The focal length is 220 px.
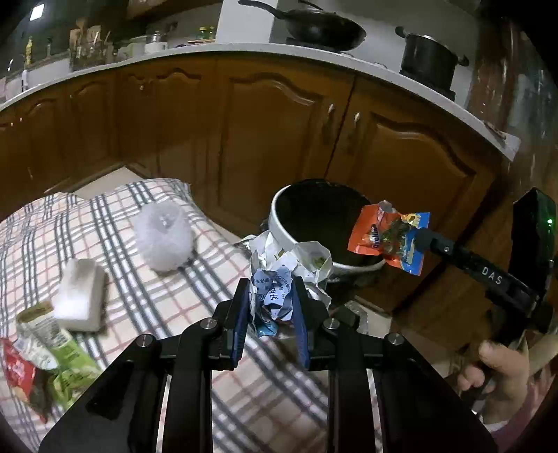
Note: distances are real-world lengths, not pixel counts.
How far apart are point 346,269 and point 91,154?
1563mm

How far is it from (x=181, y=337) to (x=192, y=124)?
87.1cm

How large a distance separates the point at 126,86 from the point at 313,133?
112.7cm

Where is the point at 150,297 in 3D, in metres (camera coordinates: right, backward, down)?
(-0.127, -0.201, 0.074)

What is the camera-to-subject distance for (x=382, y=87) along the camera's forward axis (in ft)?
1.268

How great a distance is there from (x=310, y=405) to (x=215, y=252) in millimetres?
200

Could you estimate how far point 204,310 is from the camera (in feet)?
0.682

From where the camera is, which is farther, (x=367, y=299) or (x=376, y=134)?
(x=367, y=299)

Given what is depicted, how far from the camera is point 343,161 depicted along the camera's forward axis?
1.814 feet

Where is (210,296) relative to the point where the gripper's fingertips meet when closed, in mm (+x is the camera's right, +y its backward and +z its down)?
(-62, -90, 38)

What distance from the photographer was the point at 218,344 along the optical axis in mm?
72

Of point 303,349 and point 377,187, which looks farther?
point 377,187

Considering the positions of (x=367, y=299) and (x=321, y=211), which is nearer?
(x=321, y=211)

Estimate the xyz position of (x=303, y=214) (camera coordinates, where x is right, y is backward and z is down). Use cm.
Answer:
(6.6, -40.7, -2.8)

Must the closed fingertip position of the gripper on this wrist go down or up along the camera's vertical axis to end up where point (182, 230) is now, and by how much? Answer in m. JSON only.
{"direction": "up", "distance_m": 0.033}

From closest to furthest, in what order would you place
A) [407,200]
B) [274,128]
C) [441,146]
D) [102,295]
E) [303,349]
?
1. [303,349]
2. [102,295]
3. [441,146]
4. [407,200]
5. [274,128]

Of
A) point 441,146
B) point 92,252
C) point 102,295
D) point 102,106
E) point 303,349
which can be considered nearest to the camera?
point 303,349

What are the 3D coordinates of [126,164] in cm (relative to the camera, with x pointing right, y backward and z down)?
(-100.3, -124.1, -45.7)

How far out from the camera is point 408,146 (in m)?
0.434

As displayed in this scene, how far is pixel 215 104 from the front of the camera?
0.652 meters

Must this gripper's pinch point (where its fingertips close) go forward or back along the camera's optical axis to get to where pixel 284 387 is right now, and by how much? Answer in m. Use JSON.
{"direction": "forward", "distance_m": 0.024}

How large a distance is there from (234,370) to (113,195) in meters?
0.337

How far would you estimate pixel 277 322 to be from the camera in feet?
0.394

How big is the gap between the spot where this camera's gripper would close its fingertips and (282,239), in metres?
0.153

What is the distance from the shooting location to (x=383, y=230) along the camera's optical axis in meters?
0.188

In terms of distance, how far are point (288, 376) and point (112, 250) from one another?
258mm

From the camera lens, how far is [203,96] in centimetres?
65.7
